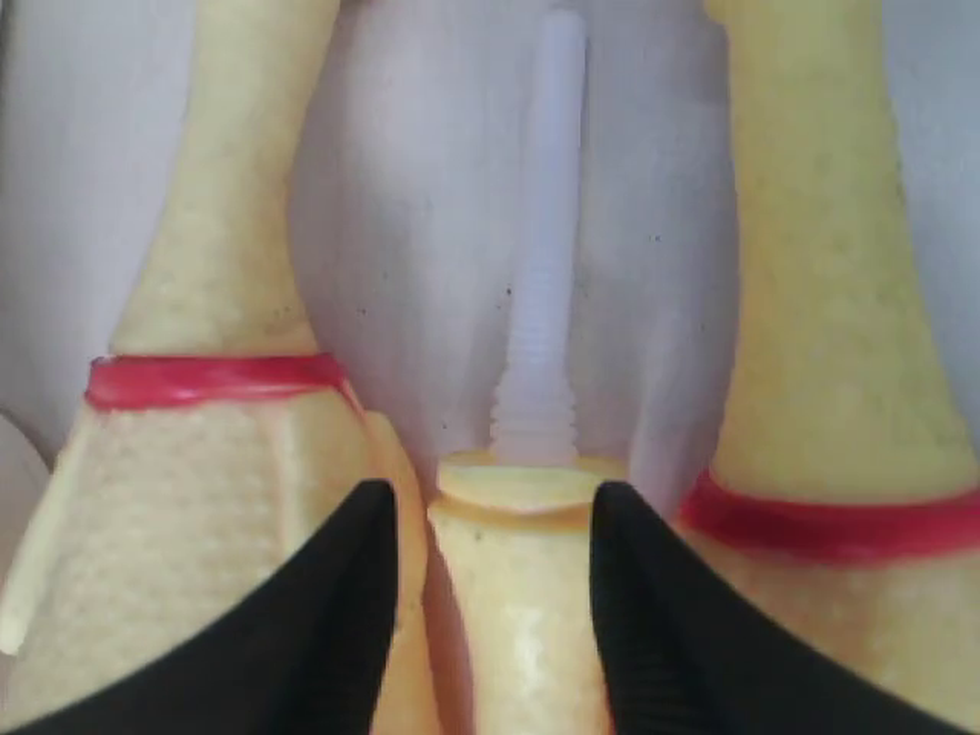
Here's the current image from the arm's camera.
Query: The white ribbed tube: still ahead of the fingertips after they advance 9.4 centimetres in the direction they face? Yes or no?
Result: No.
